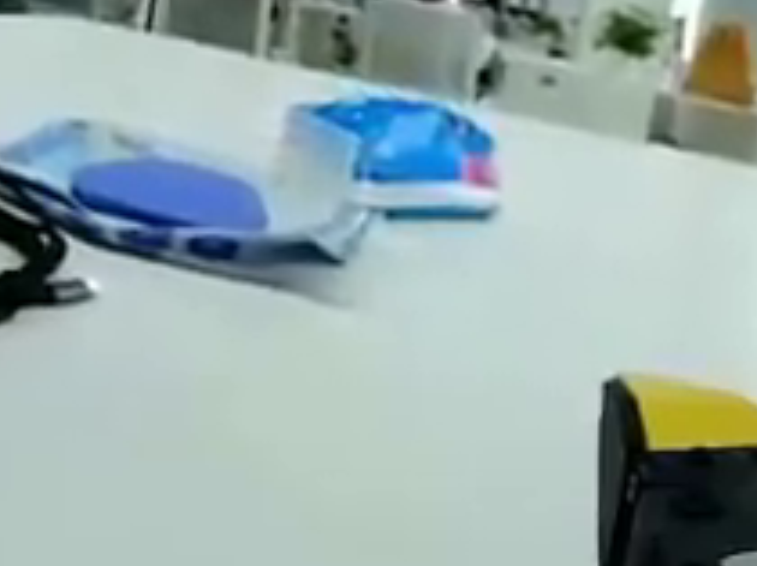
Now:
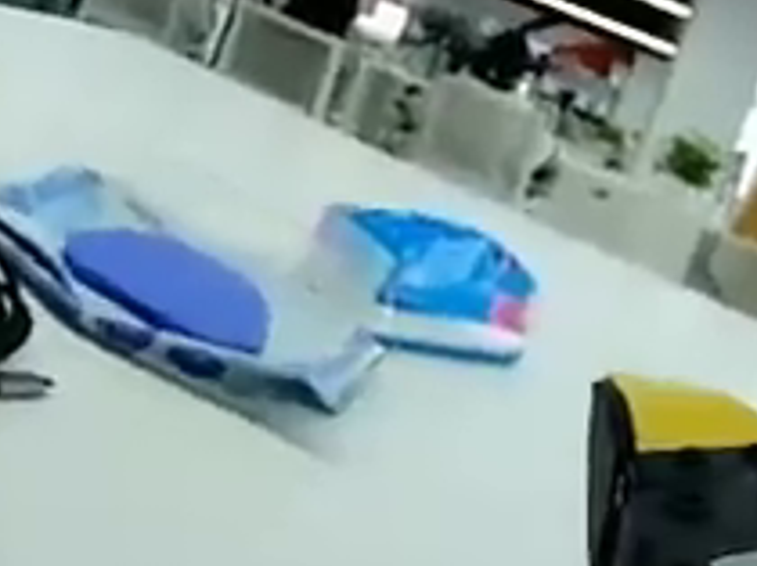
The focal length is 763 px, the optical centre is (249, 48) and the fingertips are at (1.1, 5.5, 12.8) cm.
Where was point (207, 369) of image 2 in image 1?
[223, 251]
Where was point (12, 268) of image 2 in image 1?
[34, 207]
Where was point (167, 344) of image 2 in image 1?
[185, 237]
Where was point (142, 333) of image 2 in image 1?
[160, 234]
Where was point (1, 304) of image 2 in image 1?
[36, 238]
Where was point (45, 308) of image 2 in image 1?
[69, 234]
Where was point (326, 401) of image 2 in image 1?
[332, 254]
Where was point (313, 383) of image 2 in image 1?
[318, 241]
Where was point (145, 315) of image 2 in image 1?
[156, 221]
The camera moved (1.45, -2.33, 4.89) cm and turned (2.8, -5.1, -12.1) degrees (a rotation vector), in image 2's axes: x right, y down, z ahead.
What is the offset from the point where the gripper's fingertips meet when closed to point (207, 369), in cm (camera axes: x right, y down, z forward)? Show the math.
In image 1: (223, 251)
Lens distortion: too large to triangulate
Depth ≈ 30.7 cm
Right of the camera ≈ -1.8 cm
Down from the camera ≈ 13.8 cm
From the fingertips = (right, down, depth) - fingertips = (-1.8, 13.8, 30.7) - (1.1, 5.5, 12.8) = (-2.9, 8.3, 17.9) cm
Would the fingertips close on that exact spot? no
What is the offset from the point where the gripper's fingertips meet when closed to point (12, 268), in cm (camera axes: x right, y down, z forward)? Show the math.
In image 1: (34, 207)
Lens distortion: too large to triangulate
Depth ≈ 32.4 cm
Right of the camera ≈ -10.7 cm
Down from the camera ≈ 10.0 cm
From the fingertips = (right, down, depth) - fingertips = (-10.7, 10.0, 32.4) - (1.1, 5.5, 12.8) = (-11.8, 4.5, 19.6) cm
Would the fingertips close on that exact spot? no
